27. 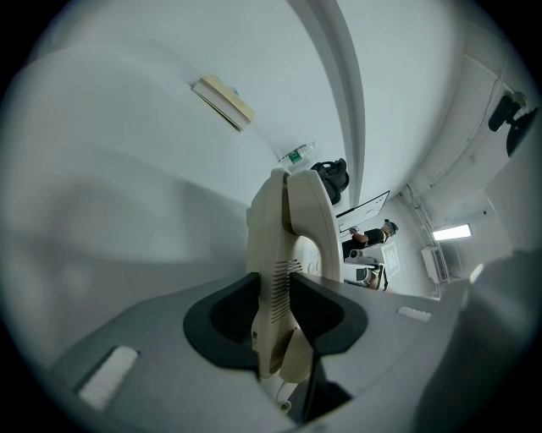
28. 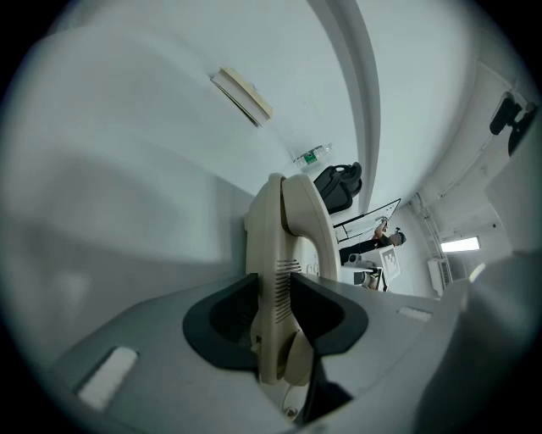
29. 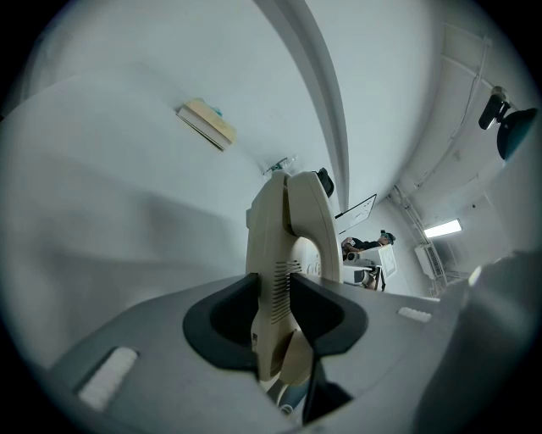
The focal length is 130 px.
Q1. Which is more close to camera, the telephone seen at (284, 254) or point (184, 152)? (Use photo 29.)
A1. telephone seen at (284, 254)

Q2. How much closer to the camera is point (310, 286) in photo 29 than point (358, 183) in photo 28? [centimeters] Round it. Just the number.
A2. 86

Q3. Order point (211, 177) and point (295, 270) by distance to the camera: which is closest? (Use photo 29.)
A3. point (295, 270)

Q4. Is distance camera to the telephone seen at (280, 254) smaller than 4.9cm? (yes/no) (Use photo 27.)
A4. no

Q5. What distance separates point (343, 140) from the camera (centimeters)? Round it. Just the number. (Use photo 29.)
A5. 103

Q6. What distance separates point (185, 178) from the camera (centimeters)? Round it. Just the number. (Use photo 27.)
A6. 16

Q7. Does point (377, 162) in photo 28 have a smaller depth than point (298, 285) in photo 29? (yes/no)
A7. no

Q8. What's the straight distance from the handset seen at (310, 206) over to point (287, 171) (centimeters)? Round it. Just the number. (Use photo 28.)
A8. 41

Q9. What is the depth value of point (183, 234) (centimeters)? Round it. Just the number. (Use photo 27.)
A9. 13

